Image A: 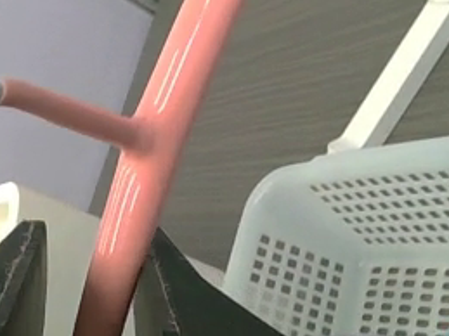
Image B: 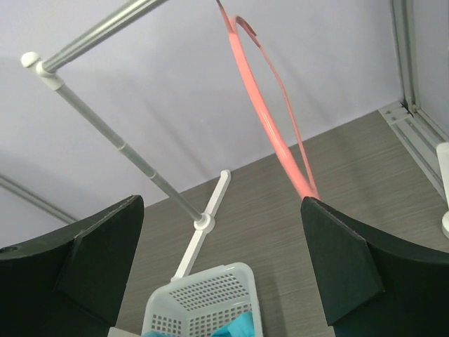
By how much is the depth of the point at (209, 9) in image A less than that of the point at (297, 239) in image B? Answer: 52.9 cm.
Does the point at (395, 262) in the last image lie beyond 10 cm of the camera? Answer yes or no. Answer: No.
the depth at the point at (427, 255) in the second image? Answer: 6.9 cm.
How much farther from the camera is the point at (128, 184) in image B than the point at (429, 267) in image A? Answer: 42.0 cm.
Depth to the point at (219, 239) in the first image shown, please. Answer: 72.6 cm.
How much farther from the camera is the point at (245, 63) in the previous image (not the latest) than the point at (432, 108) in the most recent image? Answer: 17.9 cm.
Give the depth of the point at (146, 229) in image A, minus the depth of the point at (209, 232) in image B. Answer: -67.3 cm.
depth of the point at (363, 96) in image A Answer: 65.7 cm.
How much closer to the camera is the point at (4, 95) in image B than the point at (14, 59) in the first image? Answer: 24.3 cm.
